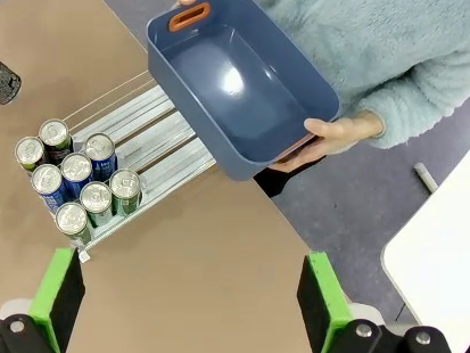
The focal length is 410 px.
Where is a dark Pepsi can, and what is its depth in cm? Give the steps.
Pixel: (76, 167)
Edge pixels: (72, 154), (82, 188)
Apparent span = sqrt((82 - 72)^2 + (188 - 154)^2) = 35 px
True span: about 5.9 cm
Depth = focal length * true span / apparent span = 410 * 5.9 / 35 = 69.1 cm
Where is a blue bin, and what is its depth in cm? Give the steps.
Pixel: (236, 76)
Edge pixels: (187, 6), (292, 149)
Apparent span = sqrt((292 - 187)^2 + (149 - 6)^2) = 177 px
True span: about 28.8 cm
Depth = focal length * true span / apparent span = 410 * 28.8 / 177 = 66.7 cm
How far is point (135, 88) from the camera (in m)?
0.892
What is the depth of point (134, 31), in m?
2.029
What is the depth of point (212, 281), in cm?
74.9
